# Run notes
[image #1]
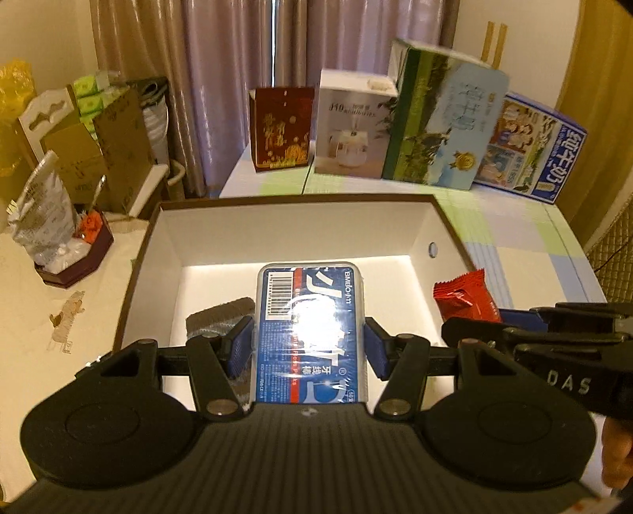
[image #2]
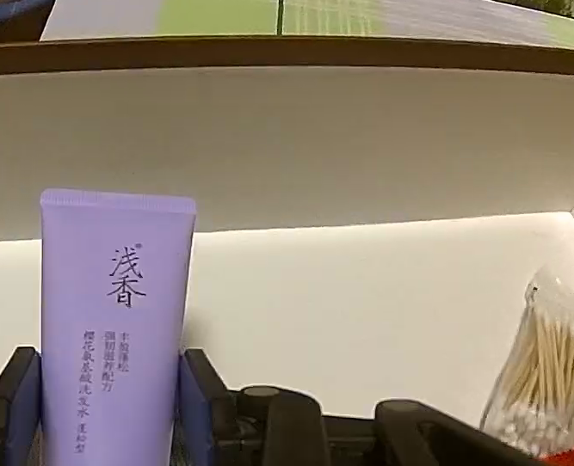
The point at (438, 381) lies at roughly eleven inches from the camera.
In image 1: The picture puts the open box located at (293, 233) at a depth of fourteen inches.
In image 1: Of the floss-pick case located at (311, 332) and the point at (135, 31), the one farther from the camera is the point at (135, 31).
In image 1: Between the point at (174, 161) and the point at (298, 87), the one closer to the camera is the point at (298, 87).
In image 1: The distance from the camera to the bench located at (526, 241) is eighteen inches.
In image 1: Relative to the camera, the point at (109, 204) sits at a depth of thirty-four inches.
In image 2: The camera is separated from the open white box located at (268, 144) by ten inches.
